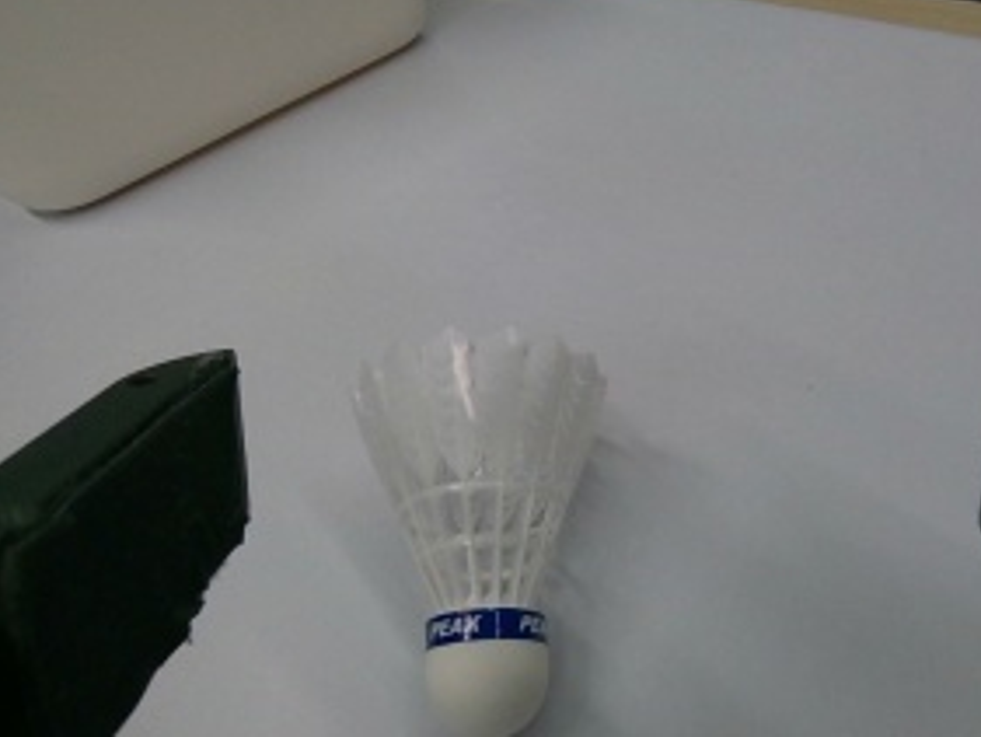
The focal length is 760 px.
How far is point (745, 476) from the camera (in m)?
0.20
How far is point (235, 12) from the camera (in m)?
0.35
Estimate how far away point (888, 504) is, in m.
0.18
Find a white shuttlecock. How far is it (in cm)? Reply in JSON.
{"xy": [480, 410], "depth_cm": 16.5}
